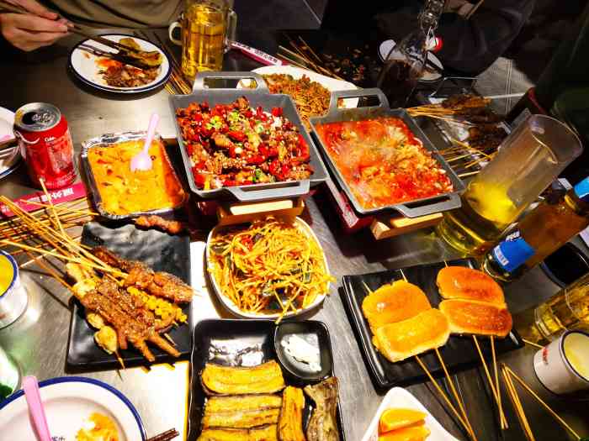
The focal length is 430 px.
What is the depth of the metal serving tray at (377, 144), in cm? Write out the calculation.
Edge pixels: (332, 92), (426, 215)
Real size ≈ 26.7 cm
Size in the image = √((426 − 332)² + (215 − 92)²) = 155 px
Depth = focal length × real size ÷ size in the image = 430 × 26.7 ÷ 155 = 74.1 cm
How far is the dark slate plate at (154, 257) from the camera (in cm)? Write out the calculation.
Edge pixels: (127, 224), (127, 366)
Real size ≈ 19.1 cm
Size in the image = 366 − 224 = 142 px
Depth = focal length × real size ÷ size in the image = 430 × 19.1 ÷ 142 = 57.8 cm
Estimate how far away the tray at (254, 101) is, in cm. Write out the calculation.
Edge pixels: (176, 139), (312, 140)
Real size ≈ 21.3 cm
Size in the image = √((312 − 176)² + (140 − 139)²) = 136 px
Depth = focal length × real size ÷ size in the image = 430 × 21.3 ÷ 136 = 67.3 cm
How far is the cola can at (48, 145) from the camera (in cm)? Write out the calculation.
Edge pixels: (32, 102), (60, 189)
Real size ≈ 13.1 cm
Size in the image = √((60 − 32)² + (189 − 102)²) = 91 px
Depth = focal length × real size ÷ size in the image = 430 × 13.1 ÷ 91 = 61.9 cm
